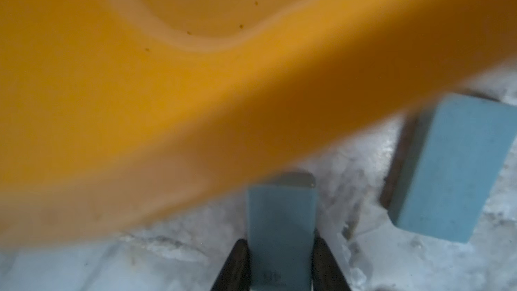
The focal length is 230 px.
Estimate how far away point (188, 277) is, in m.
0.10
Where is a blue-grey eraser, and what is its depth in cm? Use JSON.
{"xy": [465, 131], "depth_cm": 6.8}
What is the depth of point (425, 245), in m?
0.09
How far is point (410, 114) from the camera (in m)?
0.08
